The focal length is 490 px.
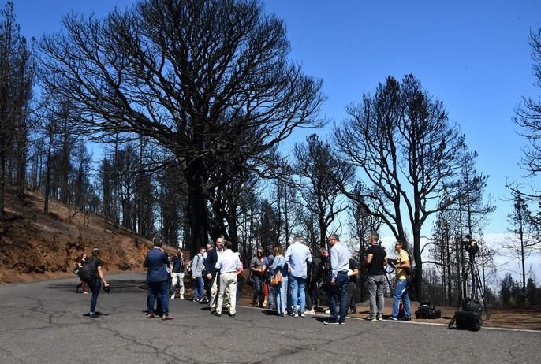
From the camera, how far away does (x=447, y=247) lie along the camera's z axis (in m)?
33.5

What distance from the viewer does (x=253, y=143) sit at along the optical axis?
22202mm

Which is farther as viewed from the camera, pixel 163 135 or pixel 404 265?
pixel 163 135

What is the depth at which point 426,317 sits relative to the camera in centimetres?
1178

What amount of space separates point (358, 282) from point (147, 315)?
35.6 meters

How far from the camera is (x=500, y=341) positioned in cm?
808

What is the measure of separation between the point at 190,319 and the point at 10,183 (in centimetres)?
4466

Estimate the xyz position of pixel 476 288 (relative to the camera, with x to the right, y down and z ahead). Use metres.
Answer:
(4.53, 2.35, 10.71)

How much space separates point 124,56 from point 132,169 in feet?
16.5

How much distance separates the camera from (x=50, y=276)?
31.4 meters

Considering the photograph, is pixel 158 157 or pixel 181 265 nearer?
pixel 181 265

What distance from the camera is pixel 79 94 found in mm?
20403

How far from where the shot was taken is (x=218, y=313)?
1165cm

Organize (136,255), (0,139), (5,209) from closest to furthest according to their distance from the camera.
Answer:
(0,139), (5,209), (136,255)

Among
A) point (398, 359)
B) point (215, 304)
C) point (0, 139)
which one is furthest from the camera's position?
point (0, 139)

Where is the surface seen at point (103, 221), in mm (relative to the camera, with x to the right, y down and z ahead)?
(-20276, 4842, 59254)

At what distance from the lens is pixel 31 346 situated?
7.62m

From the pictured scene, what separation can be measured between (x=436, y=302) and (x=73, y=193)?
4295 cm

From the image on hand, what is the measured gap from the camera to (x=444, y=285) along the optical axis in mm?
51884

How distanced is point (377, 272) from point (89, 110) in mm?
14586

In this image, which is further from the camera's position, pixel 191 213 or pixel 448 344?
pixel 191 213

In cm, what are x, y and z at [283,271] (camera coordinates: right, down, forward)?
(33, 226, 1231)

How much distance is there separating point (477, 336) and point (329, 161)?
27.4 metres
